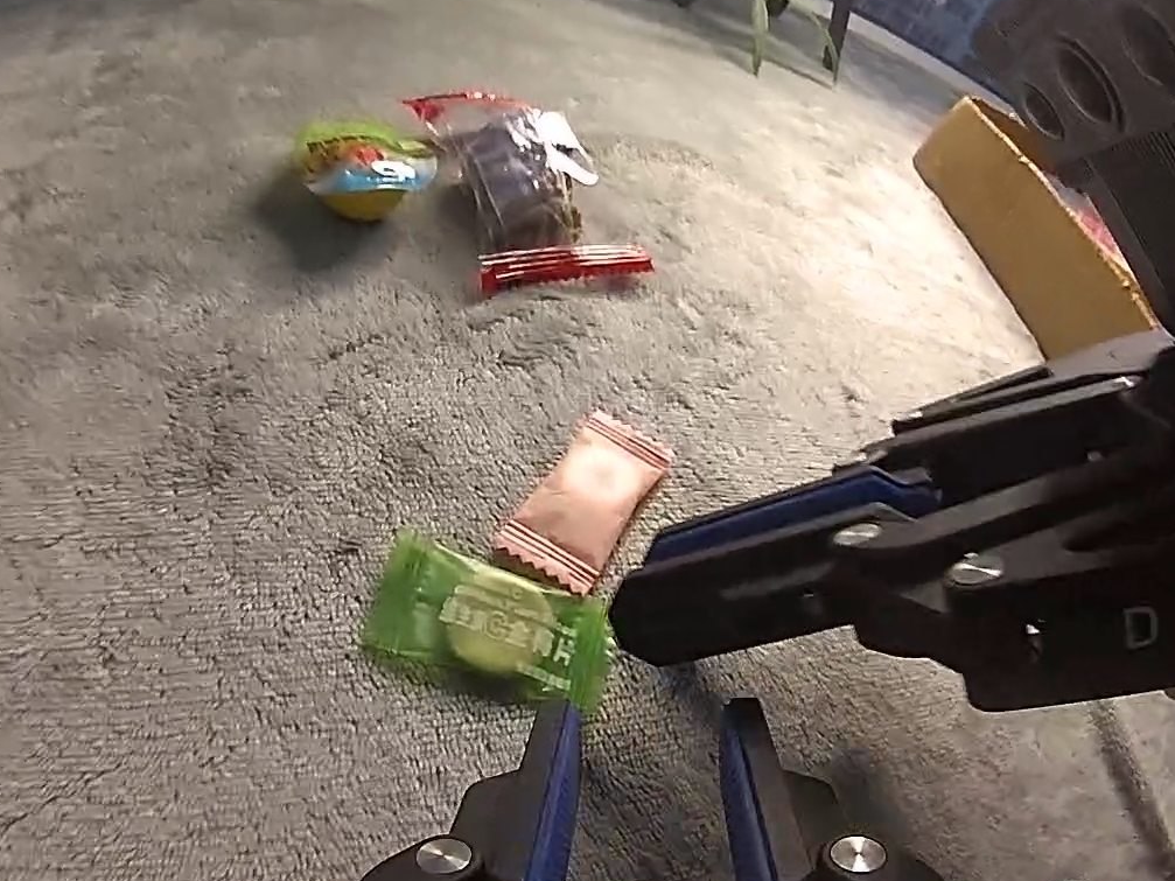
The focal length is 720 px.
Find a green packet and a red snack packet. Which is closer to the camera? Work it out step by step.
Green packet: at (446, 614), depth ≈ 13.3 cm
Red snack packet: at (576, 514), depth ≈ 15.6 cm
Depths: 13.3 < 15.6
Closer to the camera: green packet
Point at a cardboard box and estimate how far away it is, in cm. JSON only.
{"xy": [1075, 298], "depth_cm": 29.9}
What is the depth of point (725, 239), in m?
0.245
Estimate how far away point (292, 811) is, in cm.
10.5
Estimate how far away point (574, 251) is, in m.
0.195
